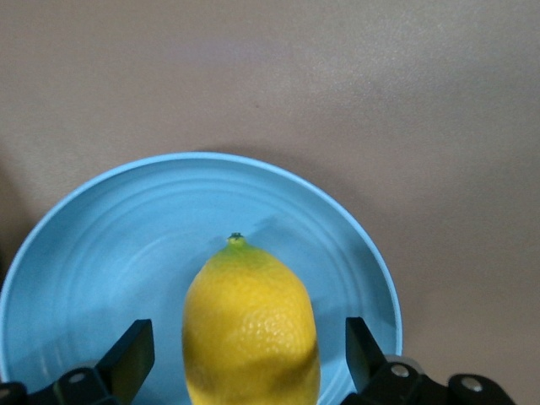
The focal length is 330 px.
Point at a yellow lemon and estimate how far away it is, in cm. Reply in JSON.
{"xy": [251, 330], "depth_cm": 11.9}
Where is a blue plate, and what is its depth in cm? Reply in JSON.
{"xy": [109, 245], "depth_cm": 16.0}
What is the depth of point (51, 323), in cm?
15.7
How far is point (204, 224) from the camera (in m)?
0.162
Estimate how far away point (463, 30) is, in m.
0.162
